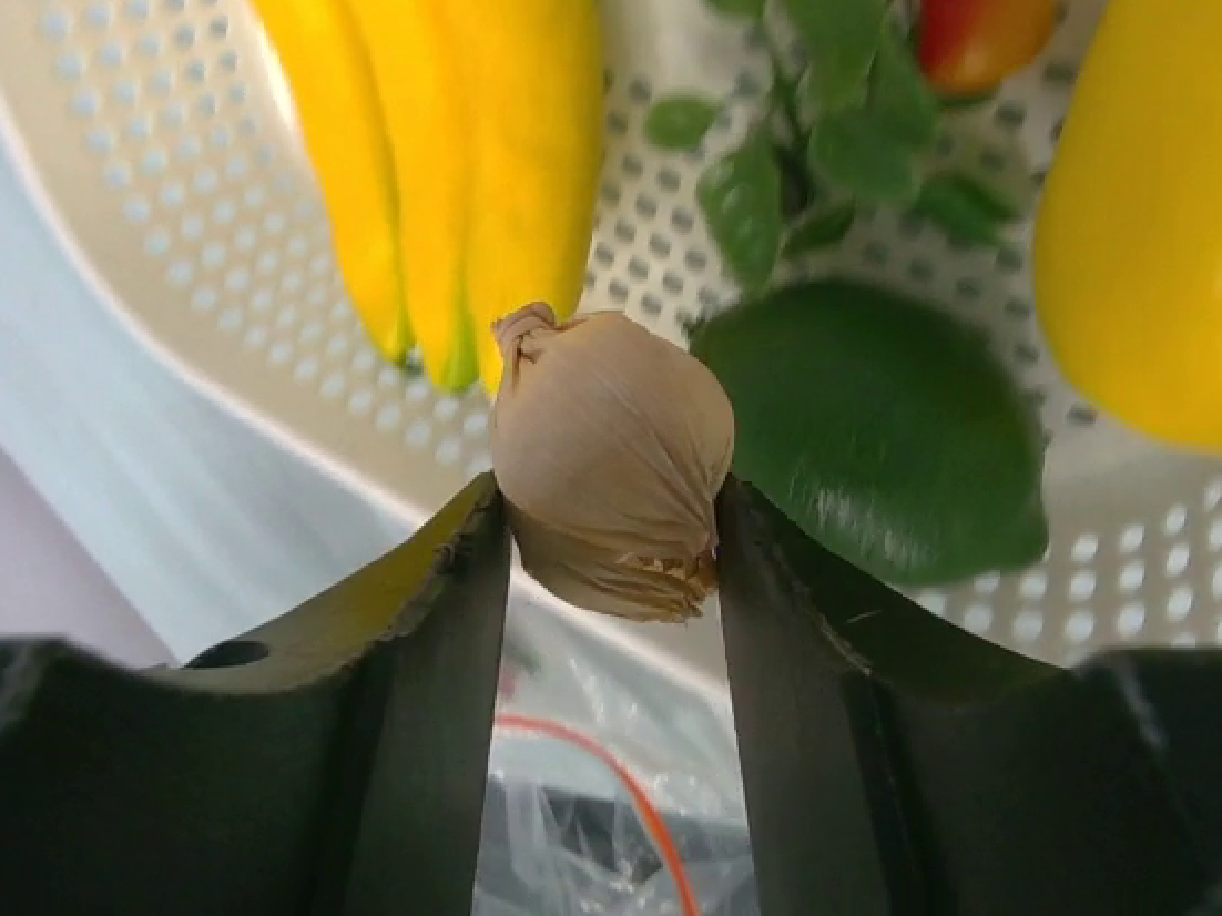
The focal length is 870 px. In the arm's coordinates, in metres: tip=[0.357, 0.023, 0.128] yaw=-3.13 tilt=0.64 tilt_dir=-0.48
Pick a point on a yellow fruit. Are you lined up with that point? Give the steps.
Yellow fruit: at (1178, 216)
Going straight down, the gripper lands at: (762, 322)
Offset right in the picture ≈ 0.070 m
Offset up in the picture ≈ 0.046 m
Picture right, in the arm's axes = (cos(yaw), sin(yaw)) = (cos(-3.13), sin(-3.13)) = (-1.000, -0.012)
Picture up, in the arm's axes = (-sin(yaw), cos(yaw)) = (0.012, -1.000)
Move = offset right * picture right + offset up * picture up = 0.070 * (-1.000, -0.012) + 0.046 * (0.012, -1.000) = (-0.069, -0.047) m
New position = tip + move = (0.357, 0.023) + (-0.069, -0.047) = (0.288, -0.024) m
Length of the move = sqrt((-0.069)^2 + (-0.047)^2) = 0.083 m
Lined up (within 0.02 m)? 0.083 >= 0.02, so no
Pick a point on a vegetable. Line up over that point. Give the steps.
Vegetable: at (888, 433)
Going straight down, the gripper lands at: (762, 322)
Offset right in the picture ≈ 0.034 m
Offset up in the picture ≈ -0.011 m
Picture right, in the arm's axes = (cos(yaw), sin(yaw)) = (cos(-3.13), sin(-3.13)) = (-1.000, -0.012)
Picture up, in the arm's axes = (-sin(yaw), cos(yaw)) = (0.012, -1.000)
Move = offset right * picture right + offset up * picture up = 0.034 * (-1.000, -0.012) + (-0.011) * (0.012, -1.000) = (-0.034, 0.011) m
New position = tip + move = (0.357, 0.023) + (-0.034, 0.011) = (0.323, 0.034) m
Length of the move = sqrt((-0.034)^2 + 0.011^2) = 0.036 m
Lined up before the move (within 0.02 m)? 0.036 >= 0.02, so no
